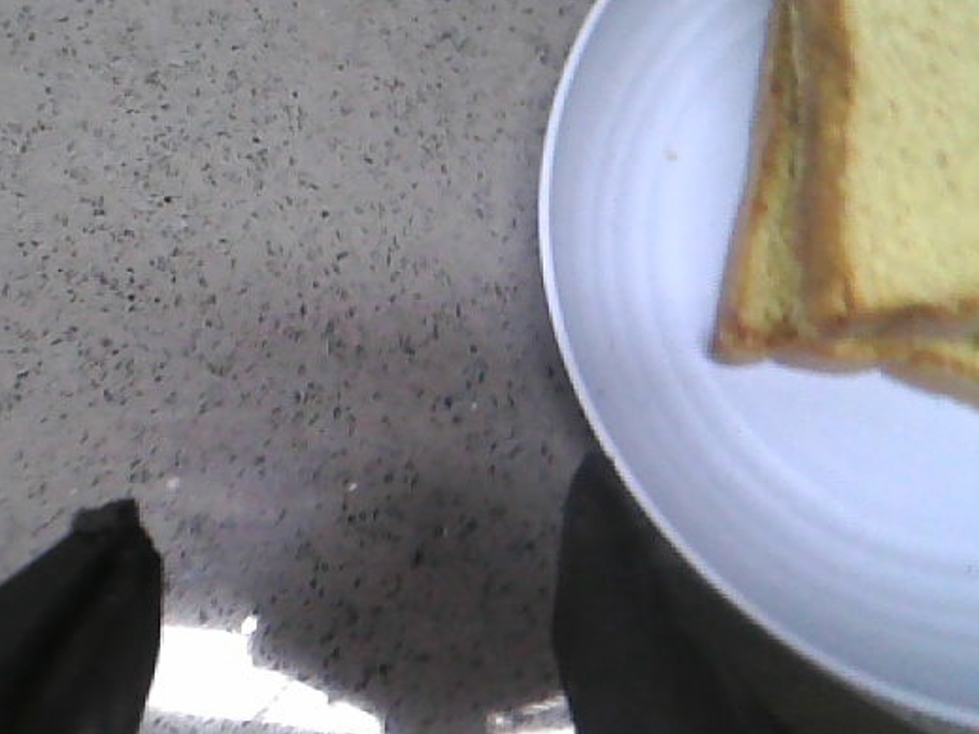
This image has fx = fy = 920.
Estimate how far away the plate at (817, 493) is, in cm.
21.0
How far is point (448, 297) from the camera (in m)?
0.255
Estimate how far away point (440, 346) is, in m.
0.252
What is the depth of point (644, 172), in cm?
25.0
